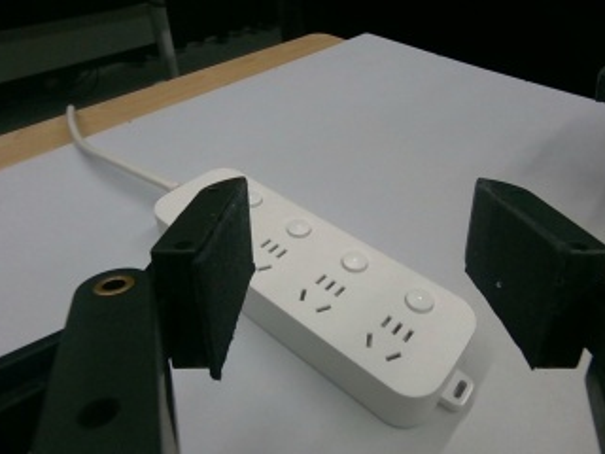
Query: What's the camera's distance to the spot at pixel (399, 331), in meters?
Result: 0.198 meters from the camera.
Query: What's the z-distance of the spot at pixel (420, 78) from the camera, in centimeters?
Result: The depth is 52.8 centimeters.
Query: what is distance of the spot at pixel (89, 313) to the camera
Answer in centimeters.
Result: Somewhere near 6.9 centimeters.
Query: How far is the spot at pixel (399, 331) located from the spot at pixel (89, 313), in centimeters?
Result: Estimated: 15.8 centimeters.
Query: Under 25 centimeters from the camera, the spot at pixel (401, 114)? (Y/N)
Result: N
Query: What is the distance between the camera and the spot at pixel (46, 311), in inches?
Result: I'd estimate 9.6 inches.
